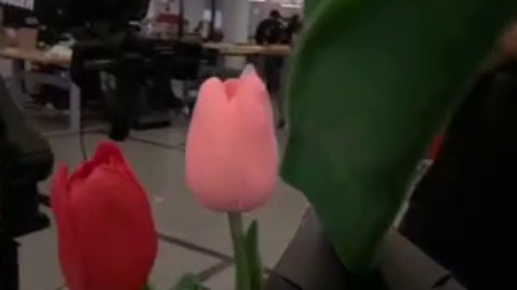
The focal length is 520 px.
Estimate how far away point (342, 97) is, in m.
0.08
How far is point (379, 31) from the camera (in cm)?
7.0
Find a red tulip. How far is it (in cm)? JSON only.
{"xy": [105, 226], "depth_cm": 16.3}
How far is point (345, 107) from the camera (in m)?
0.08
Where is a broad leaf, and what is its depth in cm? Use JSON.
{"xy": [432, 29], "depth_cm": 6.7}
